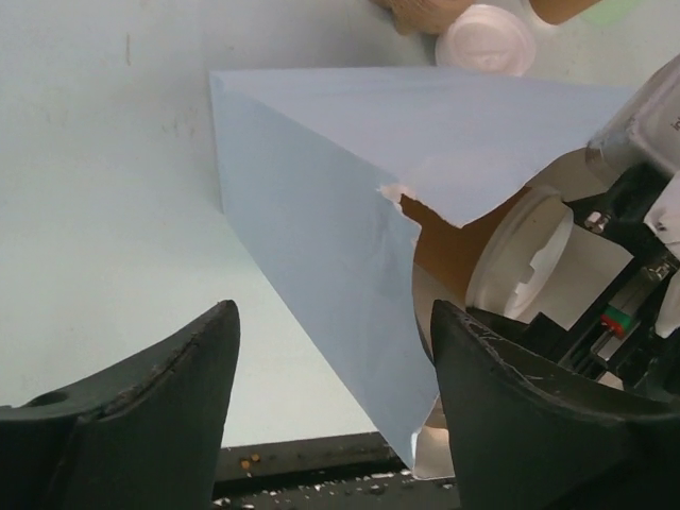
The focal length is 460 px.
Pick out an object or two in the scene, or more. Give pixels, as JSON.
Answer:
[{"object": "cup", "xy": [449, 250]}]

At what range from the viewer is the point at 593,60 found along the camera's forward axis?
58.0 cm

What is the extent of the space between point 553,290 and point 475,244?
5.3 centimetres

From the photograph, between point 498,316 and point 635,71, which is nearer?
point 498,316

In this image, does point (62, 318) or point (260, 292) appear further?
point (260, 292)

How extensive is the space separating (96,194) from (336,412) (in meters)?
0.259

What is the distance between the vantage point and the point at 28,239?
32.1cm

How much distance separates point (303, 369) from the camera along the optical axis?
383 millimetres

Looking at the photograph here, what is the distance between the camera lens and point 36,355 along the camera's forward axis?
1.026 feet

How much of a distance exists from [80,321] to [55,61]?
0.653ft

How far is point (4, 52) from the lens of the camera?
33.3cm

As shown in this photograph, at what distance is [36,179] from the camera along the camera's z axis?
0.328 metres

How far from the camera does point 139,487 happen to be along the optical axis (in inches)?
2.96

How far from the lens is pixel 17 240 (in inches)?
12.52

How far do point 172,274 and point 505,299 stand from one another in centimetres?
24.4

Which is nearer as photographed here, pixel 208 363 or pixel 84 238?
pixel 208 363

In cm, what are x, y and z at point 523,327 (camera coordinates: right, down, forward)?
(8.5, 3.4, 21.0)

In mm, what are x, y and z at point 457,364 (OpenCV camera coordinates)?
(30, 28, 116)
